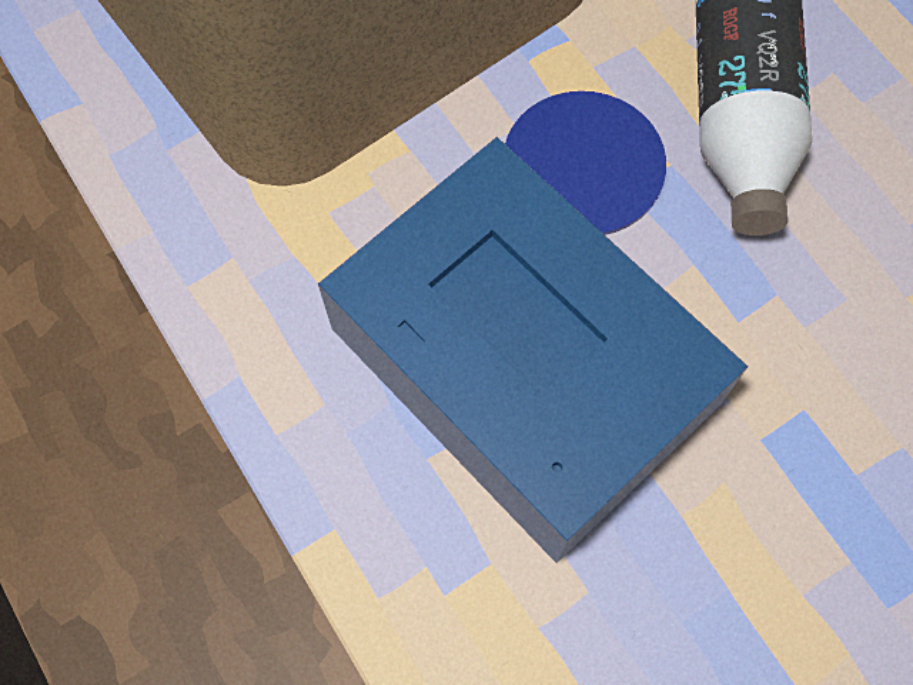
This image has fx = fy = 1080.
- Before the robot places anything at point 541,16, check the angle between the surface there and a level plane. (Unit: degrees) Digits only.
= 90
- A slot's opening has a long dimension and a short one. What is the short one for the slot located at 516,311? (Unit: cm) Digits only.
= 5
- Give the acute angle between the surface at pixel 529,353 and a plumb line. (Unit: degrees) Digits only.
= 90
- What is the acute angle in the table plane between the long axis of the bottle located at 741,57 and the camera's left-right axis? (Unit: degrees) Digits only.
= 87
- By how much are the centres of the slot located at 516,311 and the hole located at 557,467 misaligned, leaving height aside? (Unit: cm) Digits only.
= 8
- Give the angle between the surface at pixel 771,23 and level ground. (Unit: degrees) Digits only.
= 7
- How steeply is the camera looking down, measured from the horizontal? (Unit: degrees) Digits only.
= 69
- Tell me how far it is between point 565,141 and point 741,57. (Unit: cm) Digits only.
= 11
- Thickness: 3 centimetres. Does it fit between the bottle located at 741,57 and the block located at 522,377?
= yes
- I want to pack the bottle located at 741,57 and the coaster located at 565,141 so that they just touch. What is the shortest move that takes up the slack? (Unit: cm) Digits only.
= 2
